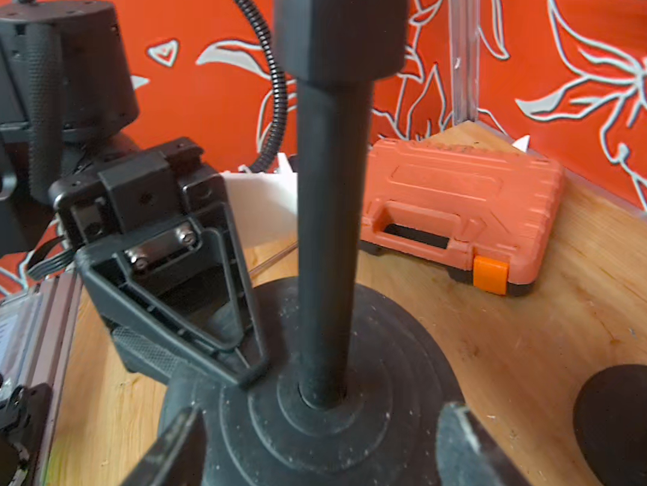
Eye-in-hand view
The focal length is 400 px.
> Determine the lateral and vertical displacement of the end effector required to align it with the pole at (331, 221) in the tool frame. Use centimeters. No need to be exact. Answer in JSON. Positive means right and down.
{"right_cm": 0, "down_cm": -4}
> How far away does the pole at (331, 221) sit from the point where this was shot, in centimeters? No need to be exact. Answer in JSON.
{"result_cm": 9}
